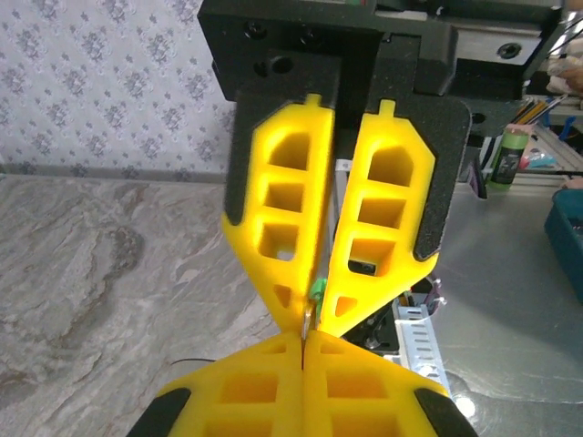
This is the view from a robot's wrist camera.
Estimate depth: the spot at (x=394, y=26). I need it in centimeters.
~8.9 cm
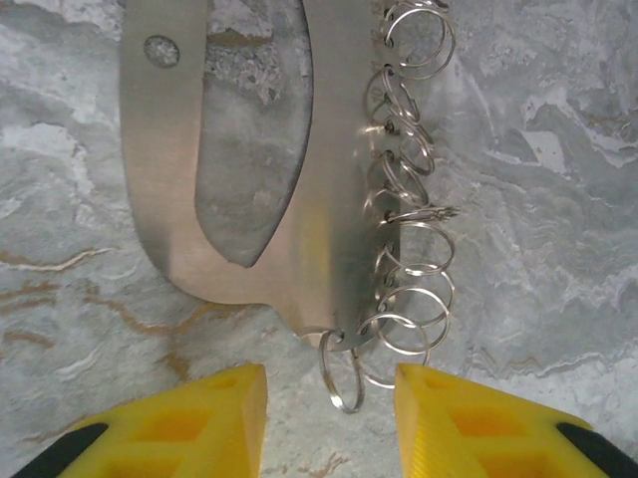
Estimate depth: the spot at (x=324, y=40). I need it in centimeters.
~12.2 cm
